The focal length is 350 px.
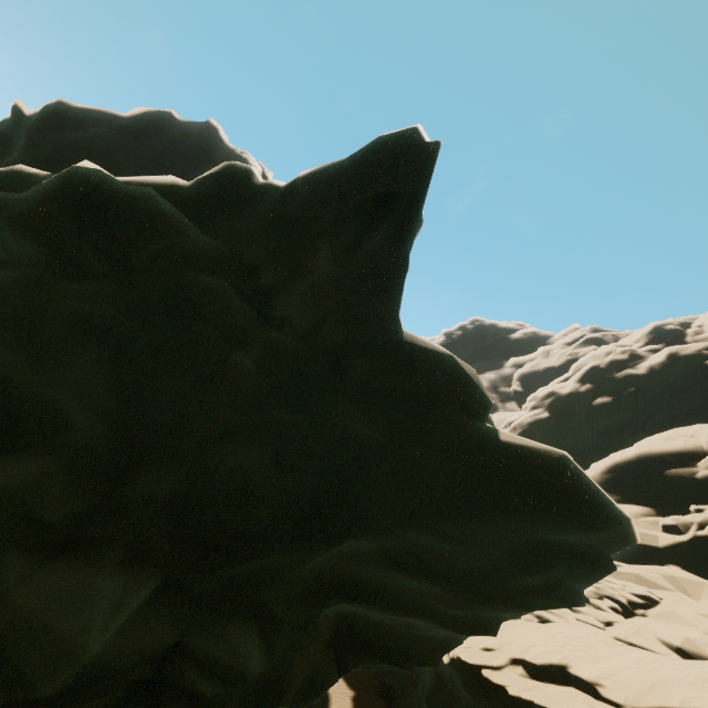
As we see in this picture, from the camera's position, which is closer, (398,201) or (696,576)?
(398,201)

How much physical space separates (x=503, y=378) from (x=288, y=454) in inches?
2977

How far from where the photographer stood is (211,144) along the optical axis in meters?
36.4

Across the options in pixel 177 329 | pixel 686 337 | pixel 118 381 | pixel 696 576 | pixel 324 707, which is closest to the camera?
pixel 118 381

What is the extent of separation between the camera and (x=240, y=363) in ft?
12.7

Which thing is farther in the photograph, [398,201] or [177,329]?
[398,201]

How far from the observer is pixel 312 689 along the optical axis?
519cm

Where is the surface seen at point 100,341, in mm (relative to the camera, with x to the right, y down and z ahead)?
(-2454, -123, 3422)

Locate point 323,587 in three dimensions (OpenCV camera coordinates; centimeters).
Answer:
(-37, 285, 431)

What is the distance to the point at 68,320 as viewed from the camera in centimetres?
337

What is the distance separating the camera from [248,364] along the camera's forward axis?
3.96 m

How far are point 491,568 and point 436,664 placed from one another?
386 centimetres

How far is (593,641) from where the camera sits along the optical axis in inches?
539

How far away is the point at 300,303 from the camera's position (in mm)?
5121

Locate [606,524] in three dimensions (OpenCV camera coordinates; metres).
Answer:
(2.34, 1.59, 3.28)

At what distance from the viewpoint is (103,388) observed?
3588 mm

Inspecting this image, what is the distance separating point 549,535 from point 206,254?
16.2ft

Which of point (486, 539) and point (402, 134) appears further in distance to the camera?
point (402, 134)

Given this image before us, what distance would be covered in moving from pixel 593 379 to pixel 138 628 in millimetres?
51485

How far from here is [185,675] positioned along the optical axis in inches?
119

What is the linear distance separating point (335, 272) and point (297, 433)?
2.20m

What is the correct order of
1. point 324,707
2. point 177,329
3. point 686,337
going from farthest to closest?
point 686,337 > point 324,707 > point 177,329

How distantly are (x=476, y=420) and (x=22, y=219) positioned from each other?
5322 millimetres
